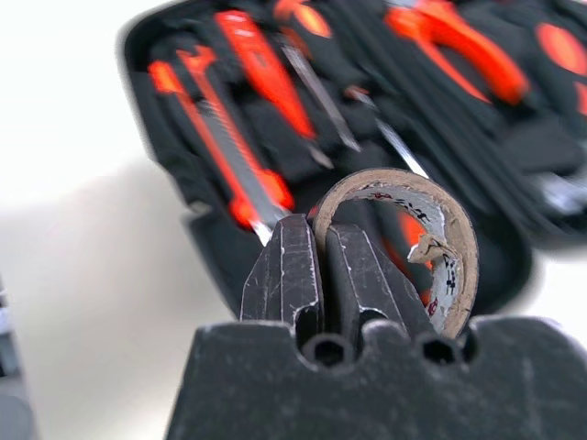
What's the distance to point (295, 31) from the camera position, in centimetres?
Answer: 22.9
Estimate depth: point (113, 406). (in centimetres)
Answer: 16.5
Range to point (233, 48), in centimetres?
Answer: 22.4
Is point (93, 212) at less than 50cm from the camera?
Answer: yes
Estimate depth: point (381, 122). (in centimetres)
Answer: 20.4
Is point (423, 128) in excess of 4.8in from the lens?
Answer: yes
